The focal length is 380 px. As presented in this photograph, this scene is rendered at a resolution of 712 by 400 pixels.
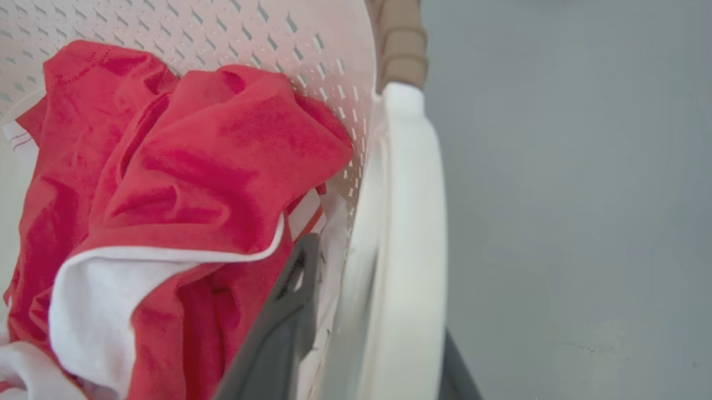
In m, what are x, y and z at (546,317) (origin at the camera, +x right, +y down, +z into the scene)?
(0.106, 0.066, 0.219)

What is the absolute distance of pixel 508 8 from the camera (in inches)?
9.26

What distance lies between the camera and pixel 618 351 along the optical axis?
0.214m

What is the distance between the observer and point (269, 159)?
0.380 ft

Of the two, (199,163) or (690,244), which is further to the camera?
(690,244)

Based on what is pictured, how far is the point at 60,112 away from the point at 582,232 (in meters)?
0.293

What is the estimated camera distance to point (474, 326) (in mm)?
217

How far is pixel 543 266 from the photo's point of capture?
223 millimetres

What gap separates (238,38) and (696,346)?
0.918ft

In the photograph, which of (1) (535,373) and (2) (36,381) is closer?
(2) (36,381)

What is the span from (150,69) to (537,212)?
0.725 feet

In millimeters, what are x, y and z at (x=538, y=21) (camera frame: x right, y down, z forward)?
(115, -113, 235)

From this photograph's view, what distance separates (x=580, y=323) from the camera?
0.713ft

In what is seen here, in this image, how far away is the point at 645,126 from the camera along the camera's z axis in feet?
0.752

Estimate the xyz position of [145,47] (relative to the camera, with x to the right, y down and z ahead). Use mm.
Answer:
(-99, -71, 168)

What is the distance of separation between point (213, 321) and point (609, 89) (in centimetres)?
25.3

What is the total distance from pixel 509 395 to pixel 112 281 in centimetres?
20.5

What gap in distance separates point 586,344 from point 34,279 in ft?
0.897

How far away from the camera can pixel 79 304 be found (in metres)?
0.100

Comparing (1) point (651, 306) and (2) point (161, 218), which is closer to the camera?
(2) point (161, 218)

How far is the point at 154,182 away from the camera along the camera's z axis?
107mm
